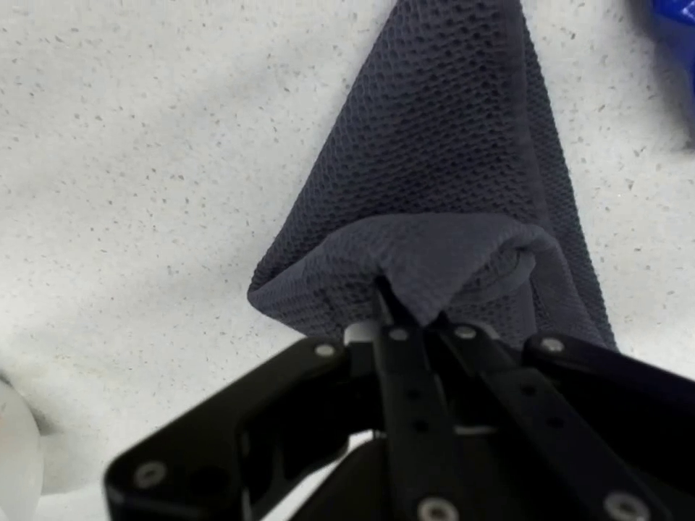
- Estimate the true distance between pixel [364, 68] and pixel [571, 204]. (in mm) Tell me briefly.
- 121 millimeters or so.
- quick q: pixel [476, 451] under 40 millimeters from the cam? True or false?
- False
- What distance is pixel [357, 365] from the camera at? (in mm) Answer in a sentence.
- It's about 122 millimeters away.
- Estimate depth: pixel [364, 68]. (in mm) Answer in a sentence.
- I'd estimate 238 millimeters.
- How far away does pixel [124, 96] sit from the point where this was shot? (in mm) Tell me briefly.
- 261 millimeters.
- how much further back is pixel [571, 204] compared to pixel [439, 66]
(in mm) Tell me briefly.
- About 40 millimeters further away.
